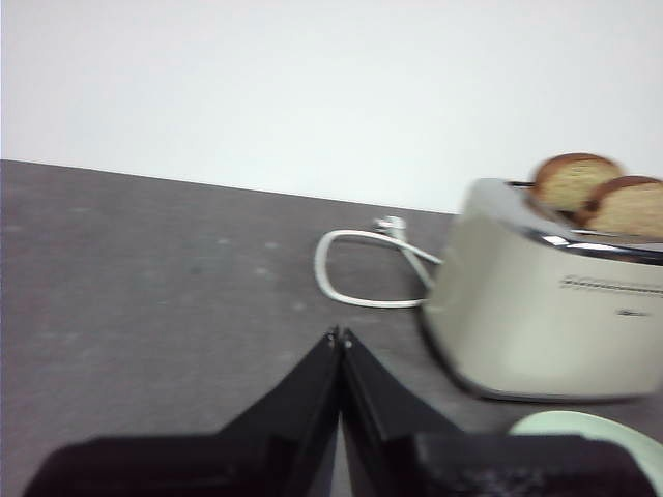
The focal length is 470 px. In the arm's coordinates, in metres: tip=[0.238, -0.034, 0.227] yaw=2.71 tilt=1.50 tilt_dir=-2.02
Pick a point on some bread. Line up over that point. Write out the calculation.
Bread: pixel (625, 204)
Spot straight below the gripper: below the picture
Gap right in the picture ≈ 0.251 m
Gap up in the picture ≈ 0.273 m
Picture right, in the arm's axes = (cos(yaw), sin(yaw)) = (cos(2.71), sin(2.71)) = (-0.908, 0.418)
Picture up, in the arm's axes = (-sin(yaw), cos(yaw)) = (-0.418, -0.908)
Move = gap right × picture right + gap up × picture up = 0.251 × (-0.908, 0.418) + 0.273 × (-0.418, -0.908) = (-0.342, -0.143) m
Goal = tip + move = (0.238, -0.034) + (-0.342, -0.143) = (-0.104, -0.177) m
Distance to move = √((-0.342)² + (-0.143)²) = 0.371 m
Lined up to begin with (within 0.02 m)? 0.371 ≥ 0.02, so no
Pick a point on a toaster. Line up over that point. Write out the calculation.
Toaster: pixel (544, 308)
Spot straight below the gripper: below the picture
Gap right in the picture ≈ 0.197 m
Gap up in the picture ≈ 0.229 m
Picture right, in the arm's axes = (cos(yaw), sin(yaw)) = (cos(2.71), sin(2.71)) = (-0.908, 0.418)
Picture up, in the arm's axes = (-sin(yaw), cos(yaw)) = (-0.418, -0.908)
Move = gap right × picture right + gap up × picture up = 0.197 × (-0.908, 0.418) + 0.229 × (-0.418, -0.908) = (-0.275, -0.126) m
Goal = tip + move = (0.238, -0.034) + (-0.275, -0.126) = (-0.037, -0.160) m
Distance to move = √((-0.275)² + (-0.126)²) = 0.302 m
Lined up to begin with (within 0.02 m)? 0.302 ≥ 0.02, so no
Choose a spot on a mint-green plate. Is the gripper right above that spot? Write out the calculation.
Mint-green plate: pixel (643, 447)
Spot straight below the gripper: below the picture
Gap right in the picture ≈ 0.310 m
Gap up in the picture ≈ 0.188 m
Picture right, in the arm's axes = (cos(yaw), sin(yaw)) = (cos(2.71), sin(2.71)) = (-0.908, 0.418)
Picture up, in the arm's axes = (-sin(yaw), cos(yaw)) = (-0.418, -0.908)
Move = gap right × picture right + gap up × picture up = 0.310 × (-0.908, 0.418) + 0.188 × (-0.418, -0.908) = (-0.360, -0.041) m
Goal = tip + move = (0.238, -0.034) + (-0.360, -0.041) = (-0.122, -0.075) m
Distance to move = √((-0.360)² + (-0.041)²) = 0.362 m
Lined up (within 0.02 m)? 0.362 ≥ 0.02, so no
